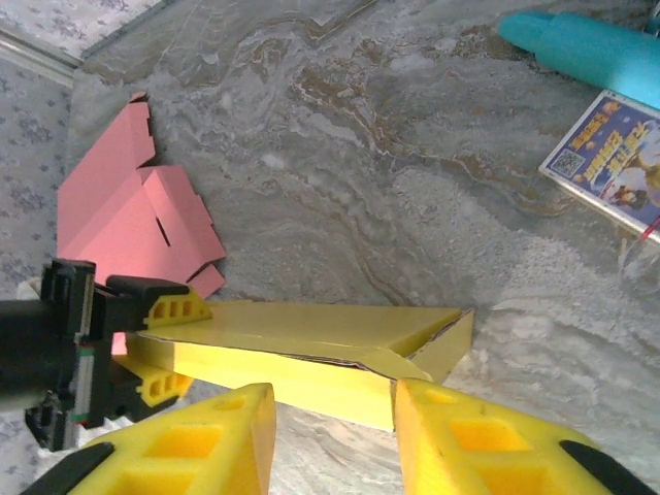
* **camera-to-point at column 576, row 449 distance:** 6 centimeters
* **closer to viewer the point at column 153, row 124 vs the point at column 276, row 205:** the point at column 276, row 205
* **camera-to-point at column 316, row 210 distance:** 37 centimeters
